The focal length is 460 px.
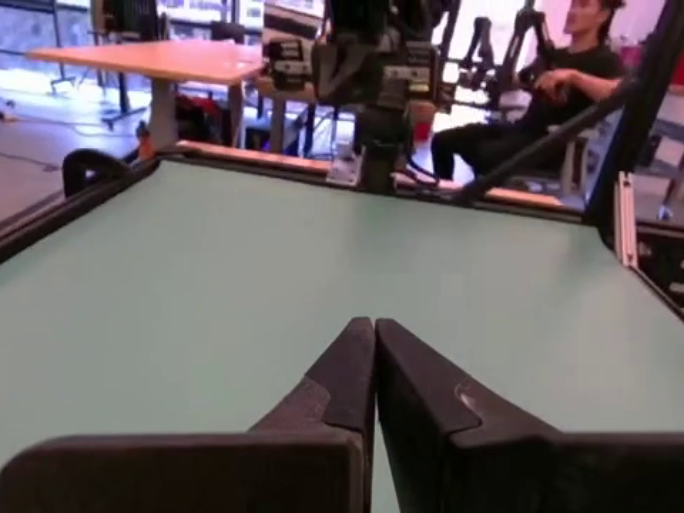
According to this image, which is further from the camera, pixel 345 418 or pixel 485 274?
pixel 485 274

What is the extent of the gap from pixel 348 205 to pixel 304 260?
20.5 cm

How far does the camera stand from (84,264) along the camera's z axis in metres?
0.50

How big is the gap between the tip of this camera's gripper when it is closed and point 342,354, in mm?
26

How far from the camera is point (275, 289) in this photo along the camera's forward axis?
49.7cm

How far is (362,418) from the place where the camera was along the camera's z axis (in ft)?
0.20

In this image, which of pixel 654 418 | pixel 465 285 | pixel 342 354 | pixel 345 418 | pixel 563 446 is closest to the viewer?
pixel 563 446

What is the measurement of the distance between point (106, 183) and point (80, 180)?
0.04 metres

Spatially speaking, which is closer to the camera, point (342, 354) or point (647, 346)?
point (342, 354)

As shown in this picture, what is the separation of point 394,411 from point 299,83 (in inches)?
19.97

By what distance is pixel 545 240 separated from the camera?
70.9 cm

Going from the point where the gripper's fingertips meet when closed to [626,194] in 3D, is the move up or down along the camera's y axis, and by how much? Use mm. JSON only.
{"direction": "up", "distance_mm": 117}

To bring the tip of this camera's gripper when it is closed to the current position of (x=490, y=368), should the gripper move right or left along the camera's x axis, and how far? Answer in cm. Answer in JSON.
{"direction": "right", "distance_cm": 12.9}

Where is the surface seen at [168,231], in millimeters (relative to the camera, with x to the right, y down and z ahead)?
(-224, -32, 590)

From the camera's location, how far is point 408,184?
2.711 feet

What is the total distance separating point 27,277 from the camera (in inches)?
18.13

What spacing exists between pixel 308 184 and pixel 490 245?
326 mm

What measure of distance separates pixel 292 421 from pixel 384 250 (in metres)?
0.56

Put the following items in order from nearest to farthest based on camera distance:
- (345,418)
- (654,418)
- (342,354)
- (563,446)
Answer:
(563,446) → (345,418) → (342,354) → (654,418)

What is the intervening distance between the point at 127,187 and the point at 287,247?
0.30 m

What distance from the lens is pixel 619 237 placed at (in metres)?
0.70

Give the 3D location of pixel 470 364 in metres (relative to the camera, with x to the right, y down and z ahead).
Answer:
(0.118, 0.099, 0.425)

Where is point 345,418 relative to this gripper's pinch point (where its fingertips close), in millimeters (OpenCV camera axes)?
(-7, 1, -48)

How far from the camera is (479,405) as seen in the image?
65mm

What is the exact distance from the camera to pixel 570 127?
738 mm

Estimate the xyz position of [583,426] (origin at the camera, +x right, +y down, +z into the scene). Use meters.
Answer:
(0.194, 0.137, 0.372)

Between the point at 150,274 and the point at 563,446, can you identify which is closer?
the point at 563,446
